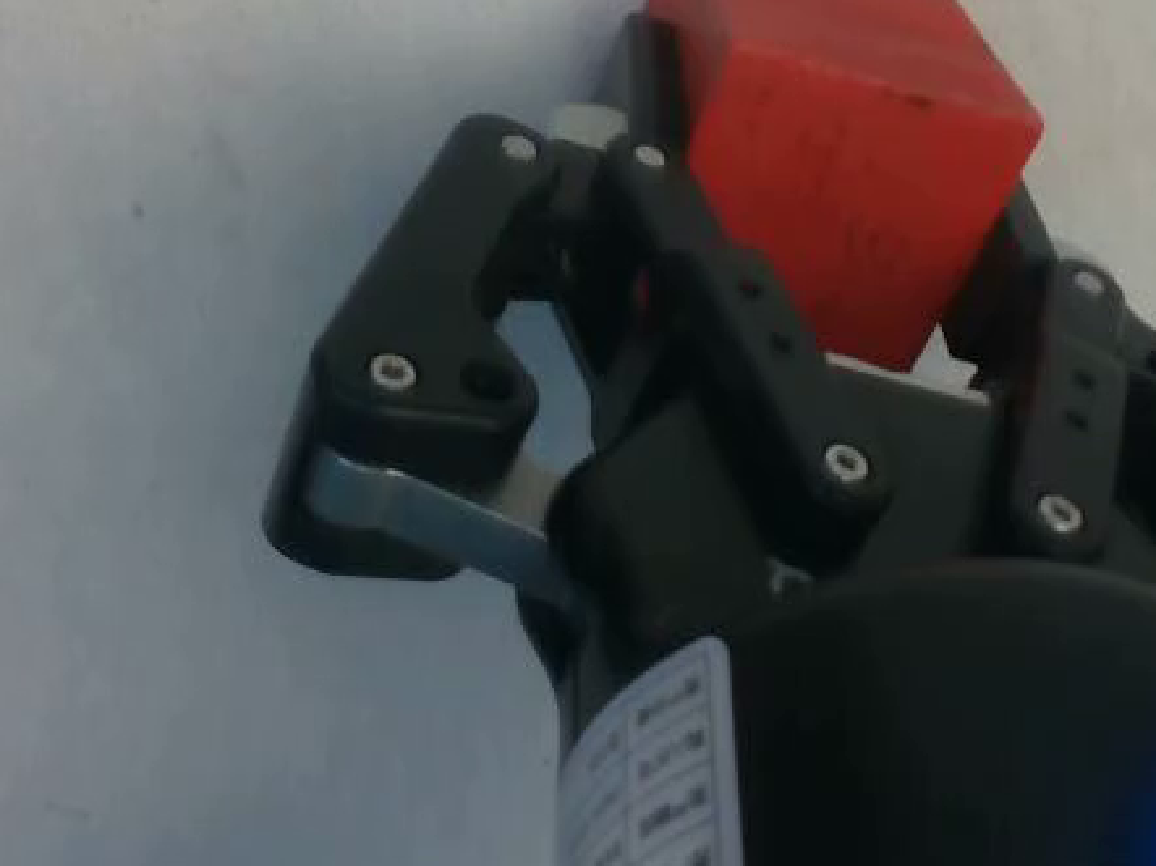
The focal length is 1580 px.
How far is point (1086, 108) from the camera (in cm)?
28.5
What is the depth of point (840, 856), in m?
0.103
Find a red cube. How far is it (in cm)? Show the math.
Pixel: (843, 139)
Edge pixels: (680, 68), (991, 223)
Span in the image = sqrt((991 - 680)^2 + (223 - 68)^2) = 347 px
Actual span: about 4.9 cm
Distance from the camera = focal length * actual span / span in the image = 1580 * 4.9 / 347 = 22.3 cm
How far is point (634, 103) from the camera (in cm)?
22.2
